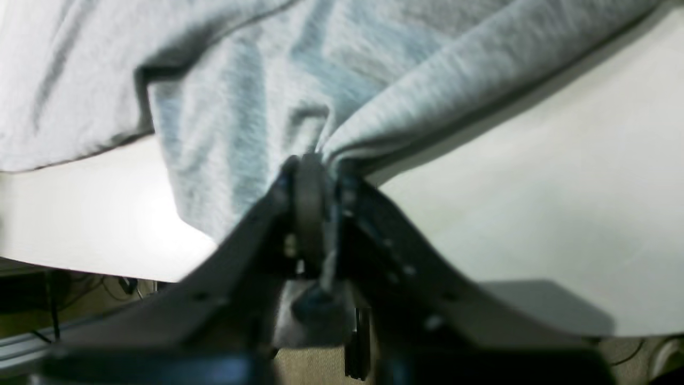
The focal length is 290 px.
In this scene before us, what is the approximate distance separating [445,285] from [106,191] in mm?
199

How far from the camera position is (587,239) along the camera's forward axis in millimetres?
80

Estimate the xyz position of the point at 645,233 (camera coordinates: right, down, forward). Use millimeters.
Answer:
(79, 10, 74)

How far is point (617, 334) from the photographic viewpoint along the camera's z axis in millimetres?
77

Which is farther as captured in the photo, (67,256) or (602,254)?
(67,256)

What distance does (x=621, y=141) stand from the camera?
0.250ft

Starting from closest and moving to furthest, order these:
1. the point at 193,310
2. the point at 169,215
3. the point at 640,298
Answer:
the point at 193,310, the point at 640,298, the point at 169,215

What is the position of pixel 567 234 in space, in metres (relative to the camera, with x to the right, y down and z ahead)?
(0.063, 0.012, 0.081)

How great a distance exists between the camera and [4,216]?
234 millimetres

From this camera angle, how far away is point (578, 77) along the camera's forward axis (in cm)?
7.9

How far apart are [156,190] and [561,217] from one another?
0.582 feet

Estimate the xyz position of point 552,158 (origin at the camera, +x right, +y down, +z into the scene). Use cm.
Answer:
(6.0, -1.0, 8.2)

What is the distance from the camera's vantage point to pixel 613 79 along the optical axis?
0.251ft

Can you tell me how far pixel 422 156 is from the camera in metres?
0.097

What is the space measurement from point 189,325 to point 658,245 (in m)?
0.110

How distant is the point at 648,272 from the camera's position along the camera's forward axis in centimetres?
7.4

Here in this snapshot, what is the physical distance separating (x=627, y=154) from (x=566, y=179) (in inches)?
0.58

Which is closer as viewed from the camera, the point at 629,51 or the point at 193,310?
the point at 193,310

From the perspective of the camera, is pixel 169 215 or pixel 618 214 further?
pixel 169 215

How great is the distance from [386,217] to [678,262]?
0.242 feet

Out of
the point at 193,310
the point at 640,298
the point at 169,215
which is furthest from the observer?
the point at 169,215

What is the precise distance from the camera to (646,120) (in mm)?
74
